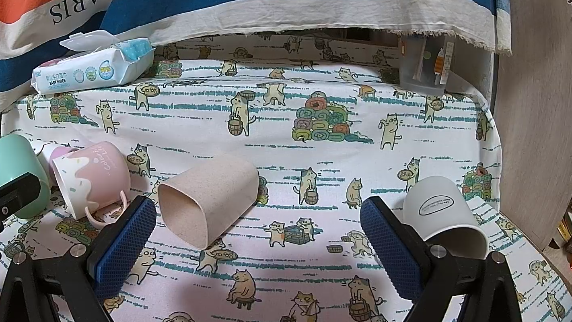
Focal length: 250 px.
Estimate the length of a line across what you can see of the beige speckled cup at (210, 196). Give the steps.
Real size ≈ 7.6 cm
Endpoints: (186, 170), (234, 222)
Apparent size = √((234 - 186)² + (222 - 170)²) = 71 px
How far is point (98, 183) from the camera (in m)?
0.242
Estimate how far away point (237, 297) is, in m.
0.173
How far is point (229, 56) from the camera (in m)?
0.432
